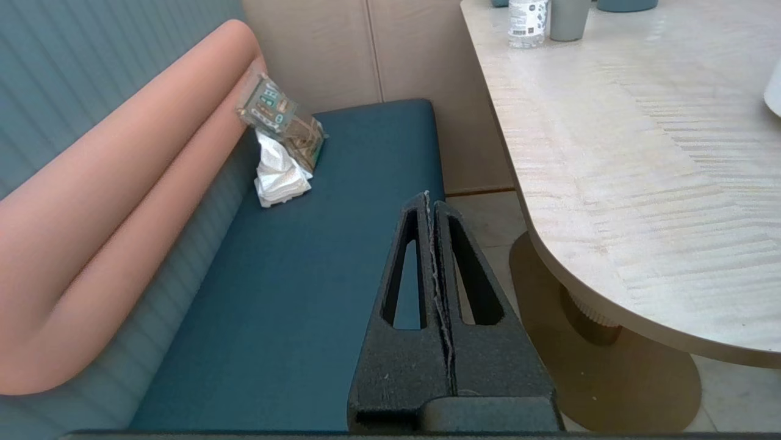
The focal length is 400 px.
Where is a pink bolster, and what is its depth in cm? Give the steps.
Position in the image: (96, 216)
Opposite edges: (51, 162), (173, 242)
Size in the image = sqrt((173 - 51)^2 + (242 - 162)^2) = 146 px
True size: about 22.3 cm
Depth = focal length * true size / size in the image = 400 * 22.3 / 146 = 61.1 cm
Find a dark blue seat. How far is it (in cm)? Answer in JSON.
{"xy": [256, 370], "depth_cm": 68.4}
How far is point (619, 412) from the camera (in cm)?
89.8
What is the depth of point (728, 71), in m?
0.593
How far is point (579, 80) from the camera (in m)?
0.646
